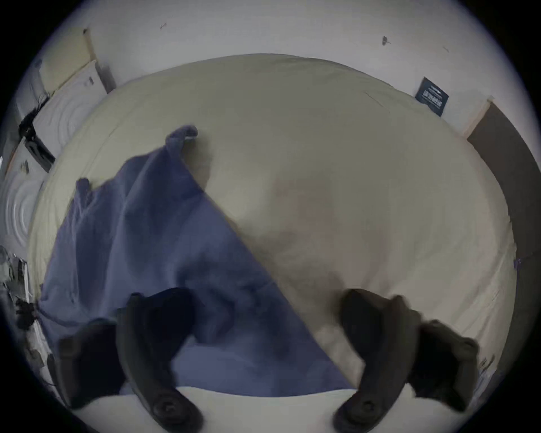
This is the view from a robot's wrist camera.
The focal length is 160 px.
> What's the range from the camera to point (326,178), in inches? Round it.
5 inches or so.
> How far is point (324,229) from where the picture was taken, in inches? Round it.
About 4 inches.
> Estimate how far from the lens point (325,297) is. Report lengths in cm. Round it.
Its depth is about 9 centimeters.
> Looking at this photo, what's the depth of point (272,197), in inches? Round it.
Its depth is about 5 inches.
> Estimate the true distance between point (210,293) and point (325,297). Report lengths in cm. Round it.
They're about 8 centimeters apart.
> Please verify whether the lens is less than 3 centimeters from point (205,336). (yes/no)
No
